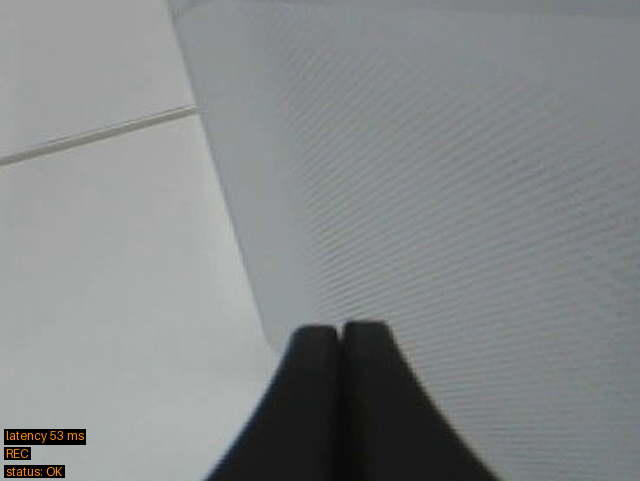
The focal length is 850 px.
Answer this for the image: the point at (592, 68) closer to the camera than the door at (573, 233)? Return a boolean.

True

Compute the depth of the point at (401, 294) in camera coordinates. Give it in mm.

Looks like 261 mm.

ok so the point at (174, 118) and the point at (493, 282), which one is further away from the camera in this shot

The point at (174, 118) is deeper.

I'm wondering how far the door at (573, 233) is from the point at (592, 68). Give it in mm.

Approximately 42 mm.

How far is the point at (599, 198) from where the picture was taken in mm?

The depth is 169 mm.

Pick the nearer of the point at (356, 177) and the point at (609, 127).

It's the point at (609, 127).

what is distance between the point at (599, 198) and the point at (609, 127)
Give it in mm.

They're about 18 mm apart.

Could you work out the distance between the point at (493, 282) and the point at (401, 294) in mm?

My estimate is 48 mm.

